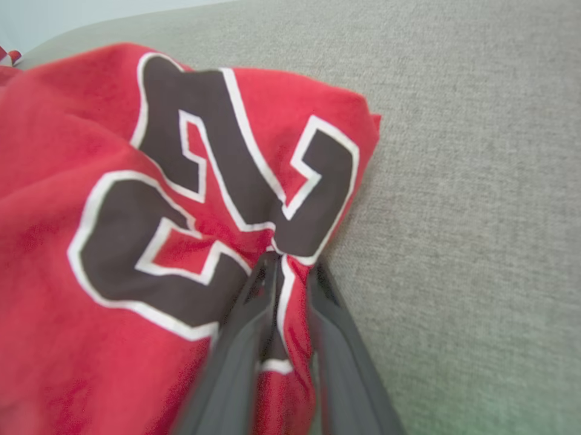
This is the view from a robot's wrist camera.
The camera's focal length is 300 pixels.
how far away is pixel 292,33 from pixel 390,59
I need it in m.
About 0.069 m.
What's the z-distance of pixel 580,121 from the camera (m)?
I'd estimate 0.095 m.
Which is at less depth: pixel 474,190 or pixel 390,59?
I'd say pixel 474,190.
